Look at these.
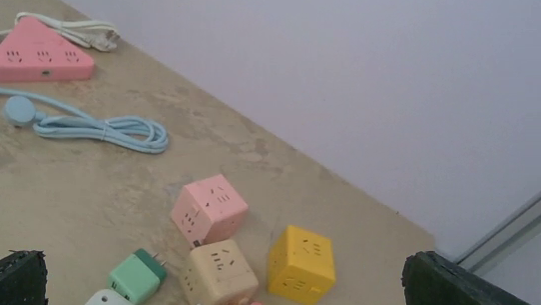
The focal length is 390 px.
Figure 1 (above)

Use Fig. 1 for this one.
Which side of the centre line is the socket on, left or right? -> left
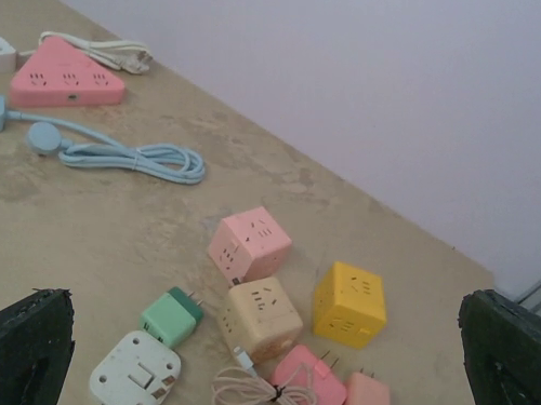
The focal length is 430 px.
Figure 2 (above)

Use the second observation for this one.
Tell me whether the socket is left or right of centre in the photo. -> left
